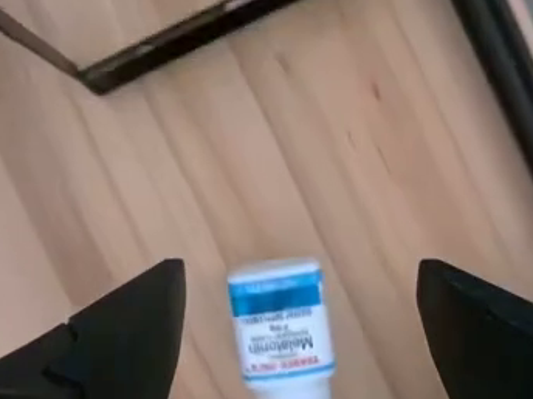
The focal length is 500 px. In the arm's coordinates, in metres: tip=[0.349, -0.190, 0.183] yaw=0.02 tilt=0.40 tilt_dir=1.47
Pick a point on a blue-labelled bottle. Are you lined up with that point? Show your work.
Blue-labelled bottle: pixel (276, 339)
Going straight down, the gripper lands at: (261, 236)
Gap right in the image ≈ 0.005 m
Gap up in the image ≈ -0.046 m
Image right, in the arm's axes = (cos(yaw), sin(yaw)) = (cos(0.02), sin(0.02)) = (1.000, 0.020)
Image up, in the arm's axes = (-sin(yaw), cos(yaw)) = (-0.020, 1.000)
Move = gap right × image right + gap up × image up = 0.005 × (1.000, 0.020) + (-0.046) × (-0.020, 1.000) = (0.006, -0.046) m
New position = tip + move = (0.349, -0.190) + (0.006, -0.046) = (0.355, -0.236) m
Distance to move = √(0.006² + (-0.046)²) = 0.046 m
Lined up (within 0.02 m)? 0.046 ≥ 0.02, so no
